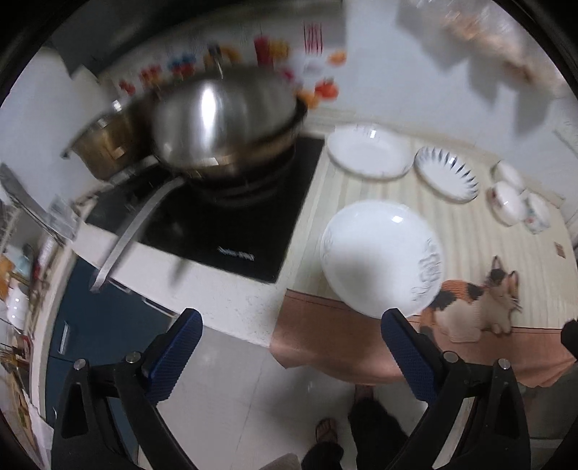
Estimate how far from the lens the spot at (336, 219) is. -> Approximately 0.383 m.
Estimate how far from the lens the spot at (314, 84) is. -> Approximately 0.449 m.
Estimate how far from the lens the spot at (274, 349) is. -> Approximately 0.288 m.
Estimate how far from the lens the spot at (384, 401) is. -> Approximately 0.788 m.
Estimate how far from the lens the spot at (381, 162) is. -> Approximately 0.455 m.
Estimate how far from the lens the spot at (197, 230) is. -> Approximately 0.396 m.
